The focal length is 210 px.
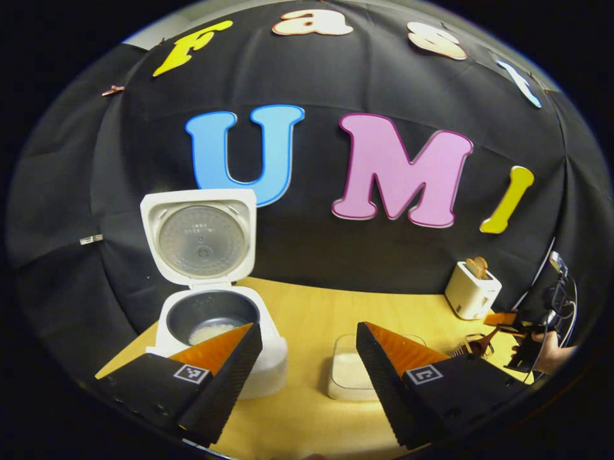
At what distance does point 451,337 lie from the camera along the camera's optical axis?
433mm

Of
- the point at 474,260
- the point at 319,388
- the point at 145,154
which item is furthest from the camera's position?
the point at 474,260

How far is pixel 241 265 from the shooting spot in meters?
0.471

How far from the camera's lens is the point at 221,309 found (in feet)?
1.499

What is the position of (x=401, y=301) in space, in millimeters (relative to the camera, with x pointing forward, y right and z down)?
(665, 355, 303)

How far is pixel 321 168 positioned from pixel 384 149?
0.547 ft

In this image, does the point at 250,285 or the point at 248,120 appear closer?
the point at 248,120

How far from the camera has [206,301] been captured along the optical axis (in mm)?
436

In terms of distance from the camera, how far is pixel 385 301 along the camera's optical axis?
673 mm

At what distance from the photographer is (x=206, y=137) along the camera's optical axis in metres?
0.469

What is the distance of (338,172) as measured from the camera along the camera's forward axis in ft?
1.617

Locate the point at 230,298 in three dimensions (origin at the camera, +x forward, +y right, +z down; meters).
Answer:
(0.448, -0.187, 0.188)

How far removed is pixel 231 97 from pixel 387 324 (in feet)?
2.904

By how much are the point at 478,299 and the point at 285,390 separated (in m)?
0.645

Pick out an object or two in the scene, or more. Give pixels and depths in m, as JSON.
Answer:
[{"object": "dark pot", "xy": [212, 319], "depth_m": 0.445}, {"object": "white rice cooker", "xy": [270, 365], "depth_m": 0.229}]

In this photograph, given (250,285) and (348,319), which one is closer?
(348,319)

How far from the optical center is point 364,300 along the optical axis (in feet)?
2.230

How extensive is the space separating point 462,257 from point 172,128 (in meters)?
1.080
